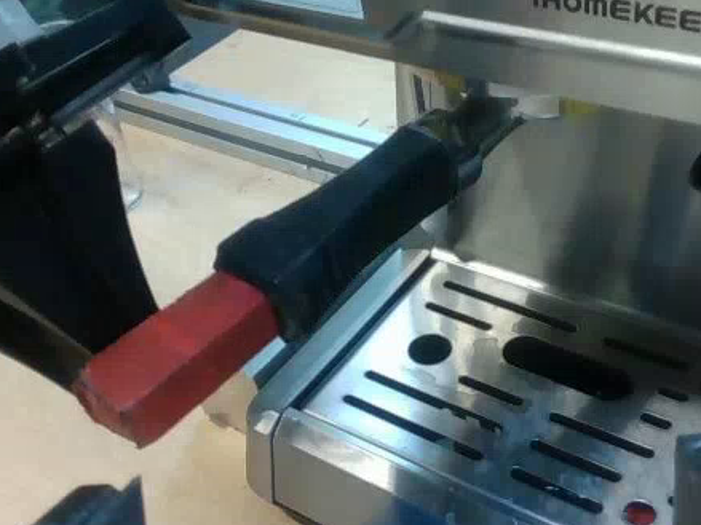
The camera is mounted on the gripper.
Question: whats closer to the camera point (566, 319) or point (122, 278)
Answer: point (122, 278)

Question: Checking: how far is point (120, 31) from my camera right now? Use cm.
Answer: 25.0 cm

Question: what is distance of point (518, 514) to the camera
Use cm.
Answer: 34.5 cm

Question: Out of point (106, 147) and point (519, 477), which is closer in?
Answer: point (106, 147)

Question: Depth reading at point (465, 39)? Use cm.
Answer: 24.5 cm

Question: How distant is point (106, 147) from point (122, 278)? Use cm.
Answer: 3.2 cm

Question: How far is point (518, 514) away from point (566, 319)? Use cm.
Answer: 10.3 cm

